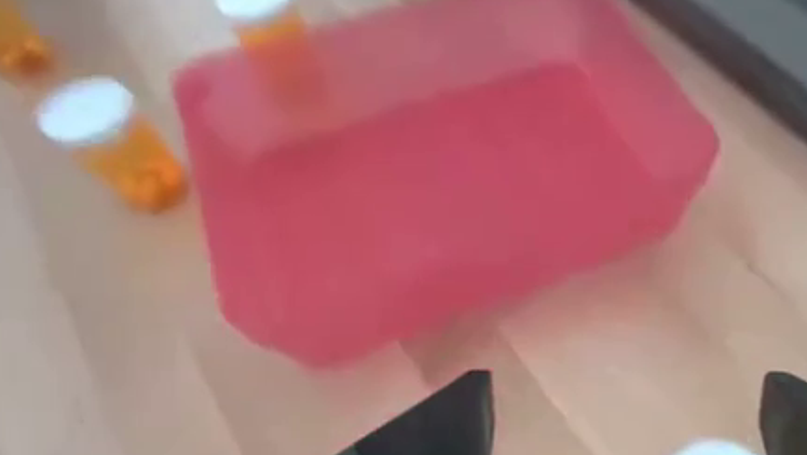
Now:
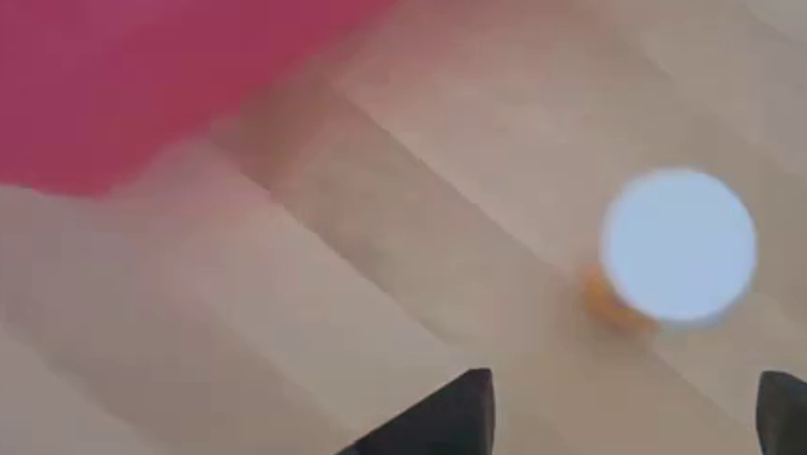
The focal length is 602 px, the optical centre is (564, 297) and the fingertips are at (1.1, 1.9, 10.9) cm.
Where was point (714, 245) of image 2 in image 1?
out of view
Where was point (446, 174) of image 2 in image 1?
[562, 407]
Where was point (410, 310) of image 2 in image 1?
out of view
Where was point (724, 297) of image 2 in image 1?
out of view
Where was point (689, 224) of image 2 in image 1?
out of view
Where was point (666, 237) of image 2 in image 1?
out of view
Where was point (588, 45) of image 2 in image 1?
[684, 334]
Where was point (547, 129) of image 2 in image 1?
[642, 389]
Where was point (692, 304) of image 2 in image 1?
out of view
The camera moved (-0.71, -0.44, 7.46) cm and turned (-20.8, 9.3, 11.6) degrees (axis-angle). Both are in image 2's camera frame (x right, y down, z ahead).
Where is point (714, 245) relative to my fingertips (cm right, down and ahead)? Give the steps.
Same point in image 1: out of view, so can't triangulate
Estimated depth ≈ 16.7 cm
Right of the camera = (x - centre x) * depth / focal length = (714 - 564) * 16.7 / 602 = 4.2 cm
Down from the camera = (y - centre y) * depth / focal length = (245 - 297) * 16.7 / 602 = -1.4 cm
From the fingertips = (right, down, depth) - fingertips = (4.2, -1.4, 16.7) - (1.1, 1.9, 10.9) = (3.1, -3.3, 5.8) cm
Between the fingers? no
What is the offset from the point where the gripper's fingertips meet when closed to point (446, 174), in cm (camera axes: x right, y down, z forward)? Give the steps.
Same point in image 1: (562, 407)
Lens distortion: small
Without the rotation = (562, 407) rotated by (20.8, -9.3, -11.6) degrees = (463, 195)
Disparity in y = 195 - 174 = 21 px
Pixels from centre = 195 - 297 = -102 px
Depth = (focal length * move down - pixels from centre * move ahead) / disparity = (602 * (-0.44) - (-102) * 7.46) / 21 = (-264.88 - (-760.92)) / 21 = 496.04 / 21 = 23.6 cm
Right of the camera = (x - centre x) * depth / focal length = (446 - 564) * 23.6 / 602 = -4.6 cm
Down from the camera = (y - centre y) * depth / focal length = (174 - 297) * 23.6 / 602 = -4.8 cm
From the fingertips = (right, down, depth) - fingertips = (-4.6, -4.8, 23.6) - (1.1, 1.9, 10.9) = (-5.7, -6.7, 12.7) cm
Between the fingers? no
